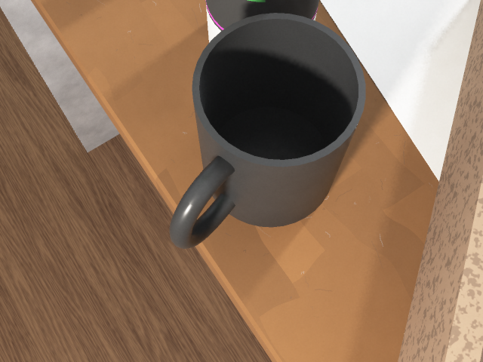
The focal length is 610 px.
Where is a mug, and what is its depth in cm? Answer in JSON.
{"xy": [269, 114], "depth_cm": 33.8}
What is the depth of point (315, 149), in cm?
33.1
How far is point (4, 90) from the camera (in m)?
1.362
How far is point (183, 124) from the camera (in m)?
0.340
